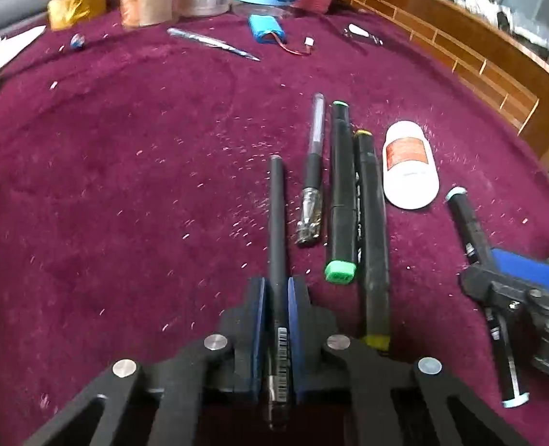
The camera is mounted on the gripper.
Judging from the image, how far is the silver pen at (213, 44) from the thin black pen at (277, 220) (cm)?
Approx. 23.3 centimeters.
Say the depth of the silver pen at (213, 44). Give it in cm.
Approx. 27.1 centimeters.
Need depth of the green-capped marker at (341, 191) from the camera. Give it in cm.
Approx. 15.7 centimeters.
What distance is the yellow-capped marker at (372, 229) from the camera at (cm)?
Approx. 14.5 centimeters.
